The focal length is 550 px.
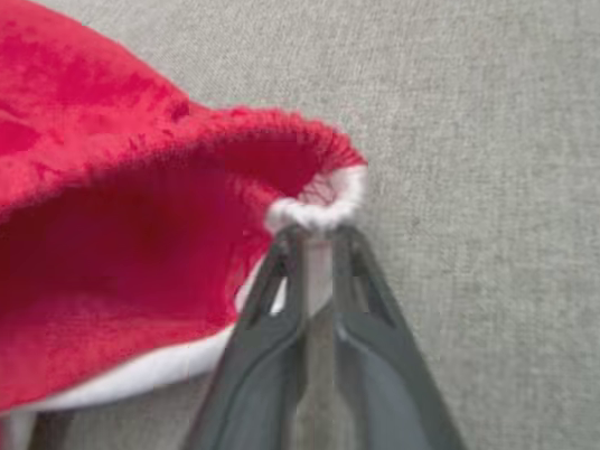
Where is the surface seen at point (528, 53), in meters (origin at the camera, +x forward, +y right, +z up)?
(0.137, 0.059, 0.045)

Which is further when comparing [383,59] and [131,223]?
[383,59]

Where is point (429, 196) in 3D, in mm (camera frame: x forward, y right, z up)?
(119, 28, 6)

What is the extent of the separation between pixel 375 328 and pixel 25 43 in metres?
0.098

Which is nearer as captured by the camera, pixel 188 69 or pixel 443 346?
pixel 443 346

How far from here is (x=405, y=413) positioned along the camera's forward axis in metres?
0.065

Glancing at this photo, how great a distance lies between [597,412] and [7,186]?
0.340ft

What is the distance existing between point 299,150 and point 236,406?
53 mm

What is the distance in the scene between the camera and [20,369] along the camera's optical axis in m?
0.101

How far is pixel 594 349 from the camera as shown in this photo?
9.1cm

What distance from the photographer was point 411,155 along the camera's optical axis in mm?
127

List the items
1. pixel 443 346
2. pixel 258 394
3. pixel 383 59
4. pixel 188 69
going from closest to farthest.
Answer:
pixel 258 394
pixel 443 346
pixel 383 59
pixel 188 69

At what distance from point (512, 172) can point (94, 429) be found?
0.101 m

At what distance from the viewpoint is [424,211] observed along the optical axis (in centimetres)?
11.7

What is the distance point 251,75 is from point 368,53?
0.036m

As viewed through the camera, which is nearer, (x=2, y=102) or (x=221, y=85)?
(x=2, y=102)

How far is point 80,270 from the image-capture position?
0.107m

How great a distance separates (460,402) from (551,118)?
0.070 meters

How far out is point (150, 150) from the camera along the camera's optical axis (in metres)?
0.098

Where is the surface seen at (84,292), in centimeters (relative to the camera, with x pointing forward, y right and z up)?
(10.7, -4.1, -1.3)

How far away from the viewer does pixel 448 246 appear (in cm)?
11.0

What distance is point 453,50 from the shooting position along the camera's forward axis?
0.477ft

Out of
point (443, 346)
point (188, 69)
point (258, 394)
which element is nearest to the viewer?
point (258, 394)
